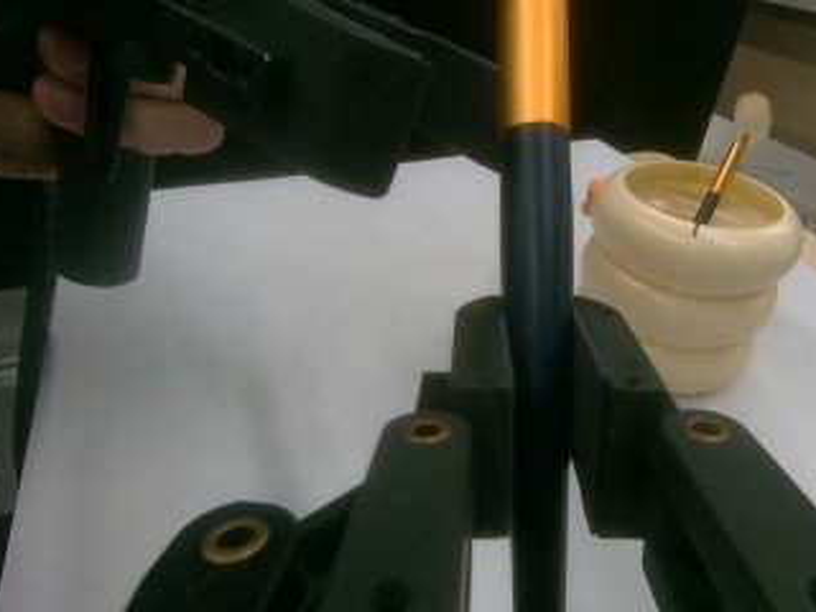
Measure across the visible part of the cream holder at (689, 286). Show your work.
Real span ~ 9.0 cm
Edges: (595, 230), (768, 312)
Apparent span = sqrt((768 - 595)**2 + (312 - 230)**2) = 191 px
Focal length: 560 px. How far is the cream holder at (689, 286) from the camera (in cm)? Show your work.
Distance = focal length * real span / apparent span = 560 * 9.0 / 191 = 26.4 cm
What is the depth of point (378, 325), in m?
0.325
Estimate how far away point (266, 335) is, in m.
0.311
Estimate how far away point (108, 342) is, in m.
0.297
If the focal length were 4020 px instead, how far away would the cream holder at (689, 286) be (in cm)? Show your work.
Distance = focal length * real span / apparent span = 4020 * 9.0 / 191 = 189.4 cm
